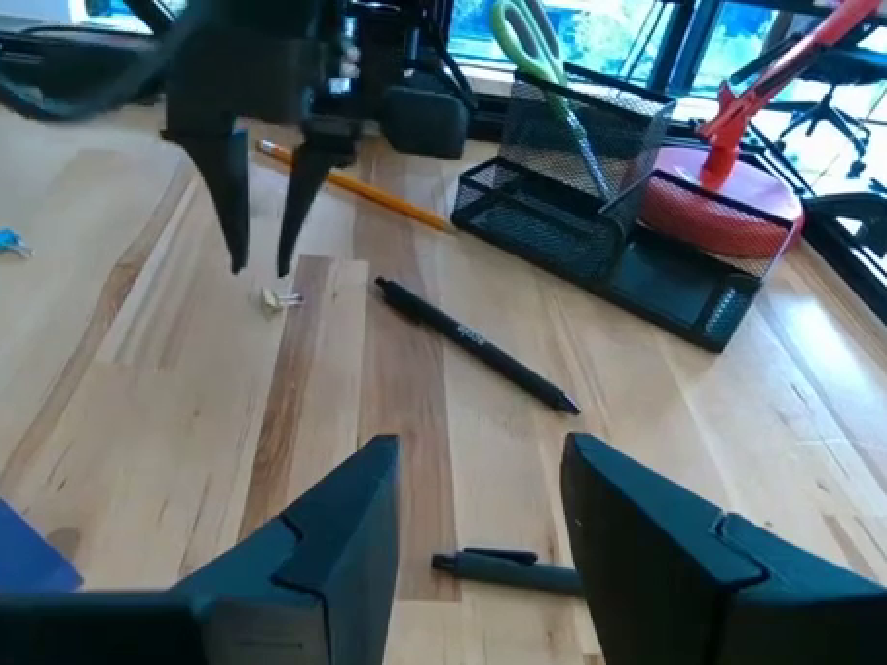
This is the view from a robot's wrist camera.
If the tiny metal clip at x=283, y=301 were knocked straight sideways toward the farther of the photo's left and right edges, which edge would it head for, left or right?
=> right
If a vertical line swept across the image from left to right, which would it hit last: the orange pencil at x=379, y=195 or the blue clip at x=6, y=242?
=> the orange pencil
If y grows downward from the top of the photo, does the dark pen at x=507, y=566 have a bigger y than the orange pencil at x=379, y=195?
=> yes
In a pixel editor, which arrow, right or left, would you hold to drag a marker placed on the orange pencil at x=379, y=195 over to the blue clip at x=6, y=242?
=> left
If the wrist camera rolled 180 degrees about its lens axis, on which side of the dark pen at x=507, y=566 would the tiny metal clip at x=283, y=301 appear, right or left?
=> right
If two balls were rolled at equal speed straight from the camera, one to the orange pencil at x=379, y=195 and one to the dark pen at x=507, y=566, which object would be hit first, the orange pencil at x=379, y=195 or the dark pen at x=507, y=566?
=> the dark pen
